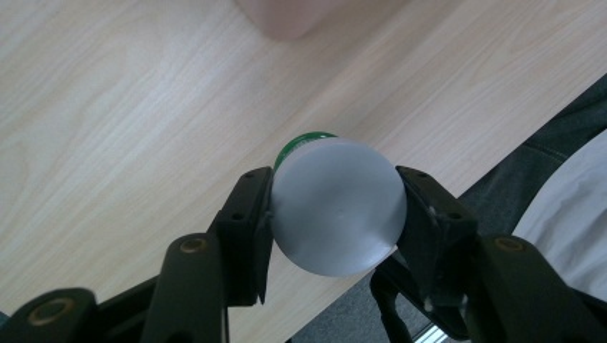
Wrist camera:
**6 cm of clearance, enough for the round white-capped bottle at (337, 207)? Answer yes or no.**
yes

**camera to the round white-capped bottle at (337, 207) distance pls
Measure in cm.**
9

